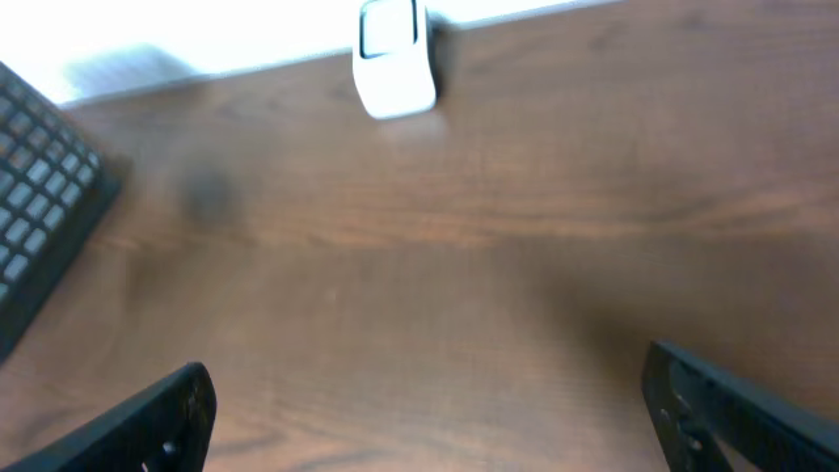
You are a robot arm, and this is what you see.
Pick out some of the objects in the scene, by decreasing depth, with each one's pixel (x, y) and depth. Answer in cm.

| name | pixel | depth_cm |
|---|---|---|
| black basket | [55, 186] | 53.1 |
| white plastic device | [392, 64] | 46.7 |

